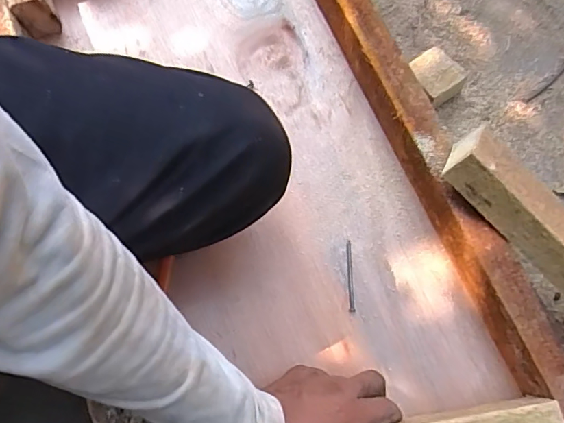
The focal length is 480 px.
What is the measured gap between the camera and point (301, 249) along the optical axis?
0.504m

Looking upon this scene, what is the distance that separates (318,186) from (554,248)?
0.234 metres

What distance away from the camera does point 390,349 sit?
1.562 feet

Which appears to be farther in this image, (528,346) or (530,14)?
(530,14)

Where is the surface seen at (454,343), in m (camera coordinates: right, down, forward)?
(0.173, 0.132, 0.481)

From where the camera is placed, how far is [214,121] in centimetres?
32.5

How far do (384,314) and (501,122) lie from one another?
30.3cm

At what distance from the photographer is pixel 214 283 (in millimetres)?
497

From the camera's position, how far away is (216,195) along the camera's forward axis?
337 millimetres

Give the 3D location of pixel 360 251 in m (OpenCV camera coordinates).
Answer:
(0.082, 0.043, 0.504)

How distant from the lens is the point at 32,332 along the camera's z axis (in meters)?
0.250

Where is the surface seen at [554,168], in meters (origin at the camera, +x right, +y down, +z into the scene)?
(0.337, -0.053, 0.594)

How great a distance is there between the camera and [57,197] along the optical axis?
23.9 cm

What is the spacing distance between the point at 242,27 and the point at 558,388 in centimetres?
50.0

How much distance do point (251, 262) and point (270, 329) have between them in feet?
0.235

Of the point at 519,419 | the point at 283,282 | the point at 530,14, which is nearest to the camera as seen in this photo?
the point at 519,419

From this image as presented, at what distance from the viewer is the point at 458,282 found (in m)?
0.498

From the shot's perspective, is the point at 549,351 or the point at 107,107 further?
the point at 549,351

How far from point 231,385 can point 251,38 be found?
0.403 meters

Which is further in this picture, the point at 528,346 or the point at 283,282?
the point at 283,282

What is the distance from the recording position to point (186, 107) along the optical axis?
0.328 metres

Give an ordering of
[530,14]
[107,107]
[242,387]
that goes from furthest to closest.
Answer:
[530,14] → [242,387] → [107,107]

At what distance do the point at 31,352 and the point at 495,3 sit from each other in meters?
0.686
